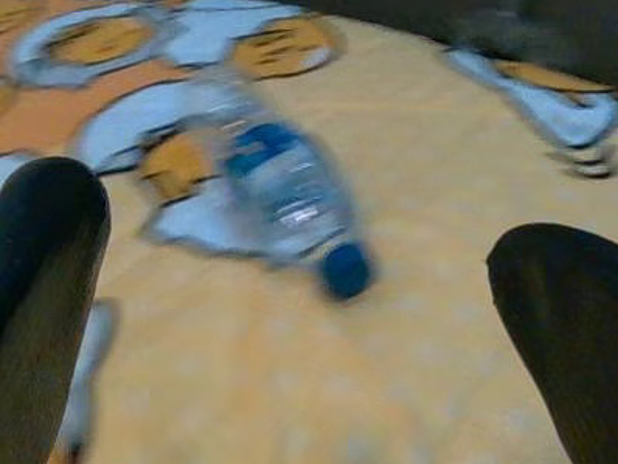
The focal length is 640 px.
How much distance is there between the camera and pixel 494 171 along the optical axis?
41.4 centimetres

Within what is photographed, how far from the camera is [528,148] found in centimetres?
43.2

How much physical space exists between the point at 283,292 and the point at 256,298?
14 mm

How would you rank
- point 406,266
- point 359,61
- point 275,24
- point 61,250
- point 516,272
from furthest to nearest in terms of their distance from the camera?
point 275,24
point 359,61
point 406,266
point 516,272
point 61,250

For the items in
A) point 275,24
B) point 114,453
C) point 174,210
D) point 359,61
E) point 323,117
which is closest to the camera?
point 114,453

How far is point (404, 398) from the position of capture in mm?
295

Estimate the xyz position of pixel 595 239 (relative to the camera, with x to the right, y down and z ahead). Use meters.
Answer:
(0.040, 0.001, 0.092)

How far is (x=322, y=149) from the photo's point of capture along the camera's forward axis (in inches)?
17.33

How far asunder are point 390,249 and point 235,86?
0.235 metres

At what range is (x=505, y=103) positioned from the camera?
1.562 feet

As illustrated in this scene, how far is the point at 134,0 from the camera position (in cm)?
72.3

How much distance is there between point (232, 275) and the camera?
1.159ft

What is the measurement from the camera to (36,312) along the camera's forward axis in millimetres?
71

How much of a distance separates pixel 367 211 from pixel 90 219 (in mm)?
304

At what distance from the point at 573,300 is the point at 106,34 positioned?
2.121 feet

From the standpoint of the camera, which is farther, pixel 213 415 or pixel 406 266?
pixel 406 266

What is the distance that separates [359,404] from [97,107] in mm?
354

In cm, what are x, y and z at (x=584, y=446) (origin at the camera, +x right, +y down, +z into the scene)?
(3.6, 2.8, 8.9)

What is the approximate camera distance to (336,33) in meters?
0.596

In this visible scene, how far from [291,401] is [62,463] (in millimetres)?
102

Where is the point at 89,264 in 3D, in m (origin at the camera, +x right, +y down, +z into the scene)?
(-0.033, 0.005, 0.093)

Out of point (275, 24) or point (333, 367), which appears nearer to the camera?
point (333, 367)
